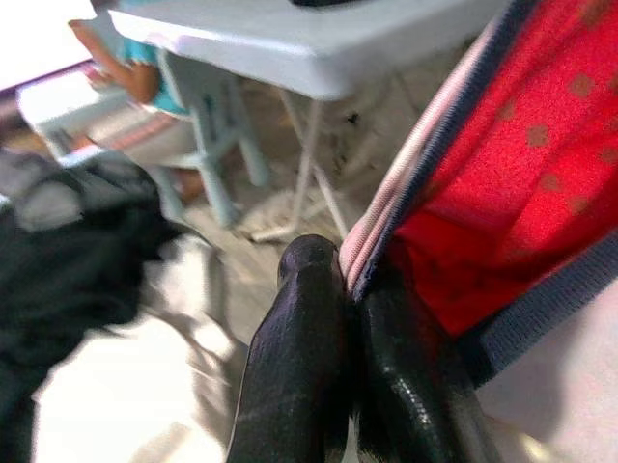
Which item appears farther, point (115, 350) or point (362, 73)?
point (362, 73)

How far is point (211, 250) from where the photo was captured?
1.256 ft

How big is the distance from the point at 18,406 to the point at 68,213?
0.493 ft

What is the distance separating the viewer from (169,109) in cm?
110.7

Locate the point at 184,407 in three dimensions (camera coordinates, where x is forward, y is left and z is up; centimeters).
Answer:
(24.5, 7.9, -11.2)

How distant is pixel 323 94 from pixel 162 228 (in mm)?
210

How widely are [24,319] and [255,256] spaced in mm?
927

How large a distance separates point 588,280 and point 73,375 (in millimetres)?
301

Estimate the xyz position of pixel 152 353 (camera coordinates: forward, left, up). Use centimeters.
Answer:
(26.5, 10.8, -8.5)

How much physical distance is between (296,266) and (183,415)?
0.21m

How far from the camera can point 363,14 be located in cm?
40.7

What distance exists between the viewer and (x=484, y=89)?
6.3cm

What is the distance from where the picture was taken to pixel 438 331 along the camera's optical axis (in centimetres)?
6.3

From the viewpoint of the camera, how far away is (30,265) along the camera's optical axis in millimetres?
306

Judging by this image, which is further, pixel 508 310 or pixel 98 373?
pixel 98 373

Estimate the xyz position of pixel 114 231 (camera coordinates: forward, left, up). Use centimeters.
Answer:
(33.7, 16.9, -0.3)

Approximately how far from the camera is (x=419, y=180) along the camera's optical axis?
0.07m

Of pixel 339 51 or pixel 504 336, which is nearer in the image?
pixel 504 336

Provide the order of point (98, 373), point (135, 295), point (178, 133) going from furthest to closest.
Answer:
point (178, 133)
point (135, 295)
point (98, 373)

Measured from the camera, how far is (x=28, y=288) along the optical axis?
30.4 cm

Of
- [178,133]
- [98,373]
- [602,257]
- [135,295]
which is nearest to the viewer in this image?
[602,257]

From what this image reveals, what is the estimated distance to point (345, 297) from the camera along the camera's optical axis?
0.07m

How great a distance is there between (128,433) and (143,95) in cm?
104.8
